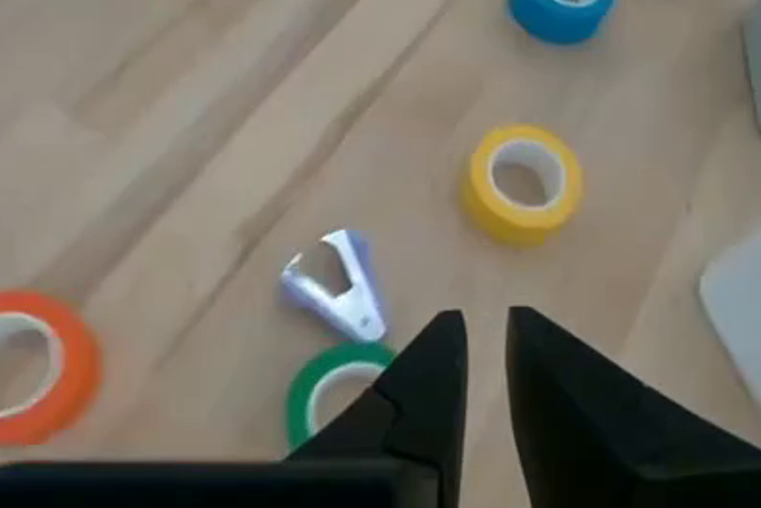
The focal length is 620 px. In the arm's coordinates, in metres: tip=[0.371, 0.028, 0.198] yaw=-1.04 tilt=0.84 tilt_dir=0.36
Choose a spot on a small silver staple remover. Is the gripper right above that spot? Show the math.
Small silver staple remover: pixel (353, 307)
Where the gripper would land: (369, 456)
Offset right in the picture ≈ -0.012 m
Offset up in the picture ≈ 0.064 m
Picture right, in the arm's axes = (cos(yaw), sin(yaw)) = (cos(-1.04), sin(-1.04)) = (0.506, -0.862)
Picture up, in the arm's axes = (-sin(yaw), cos(yaw)) = (0.862, 0.506)
Move = offset right × picture right + offset up × picture up = -0.012 × (0.506, -0.862) + 0.064 × (0.862, 0.506) = (0.049, 0.043) m
Goal = tip + move = (0.371, 0.028) + (0.049, 0.043) = (0.420, 0.071) m
Length of the move = √(0.049² + 0.043²) = 0.065 m
Lined up (within 0.02 m)? 0.065 ≥ 0.02, so no
